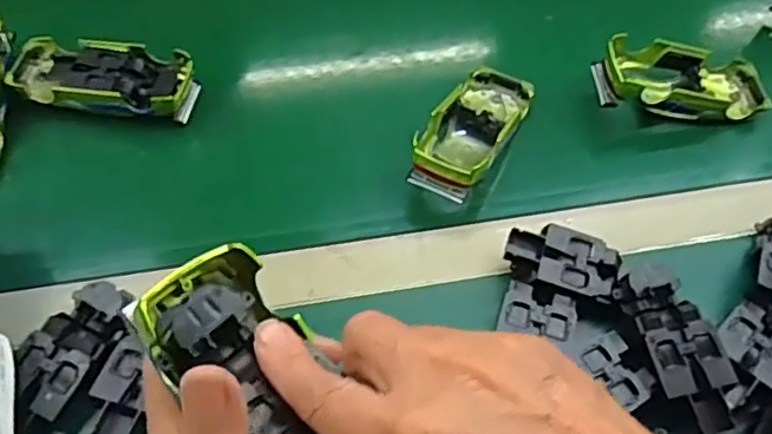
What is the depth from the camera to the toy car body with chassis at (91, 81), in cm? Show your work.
Opposite edges: (12, 65), (202, 88)
Actual size across the line of sight: about 14.9 cm
Size in the image = sqrt((202 - 12)^2 + (88 - 65)^2) = 191 px
Focal length: about 670 px
Distance from the camera = focal length * actual size / size in the image = 670 * 14.9 / 191 = 52.3 cm
